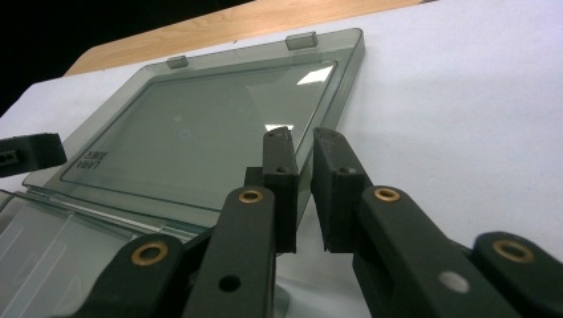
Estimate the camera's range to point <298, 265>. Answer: That's 11.6 centimeters.
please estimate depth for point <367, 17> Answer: I'd estimate 18.3 centimeters.
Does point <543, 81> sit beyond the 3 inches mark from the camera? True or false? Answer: true
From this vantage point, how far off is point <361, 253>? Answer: 7.7 centimeters.
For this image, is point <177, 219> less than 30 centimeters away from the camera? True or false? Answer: true
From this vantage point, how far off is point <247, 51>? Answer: It's roughly 21.7 centimeters from the lens.
